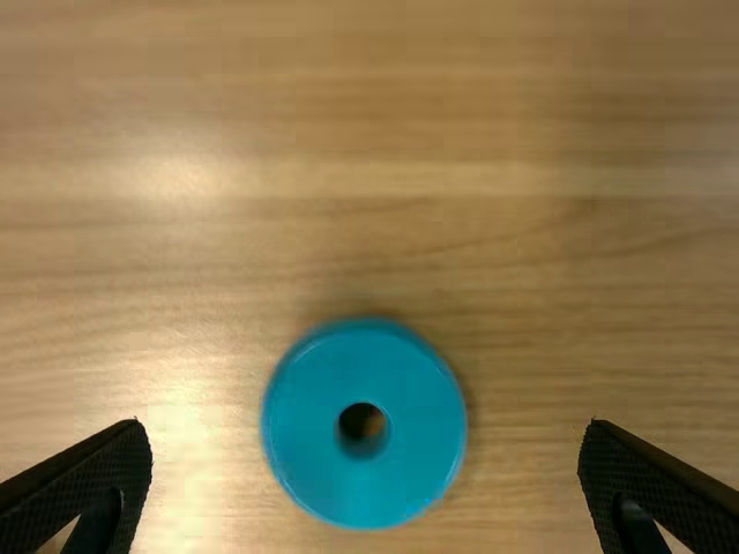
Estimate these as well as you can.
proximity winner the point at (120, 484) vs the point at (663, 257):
the point at (120, 484)
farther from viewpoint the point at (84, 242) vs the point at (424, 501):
the point at (84, 242)
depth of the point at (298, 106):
14.9 centimeters
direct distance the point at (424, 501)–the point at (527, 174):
10.5 centimeters
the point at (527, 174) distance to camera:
14.6 centimeters
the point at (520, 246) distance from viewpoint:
14.5 centimeters
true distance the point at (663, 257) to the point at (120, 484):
16.1 centimeters
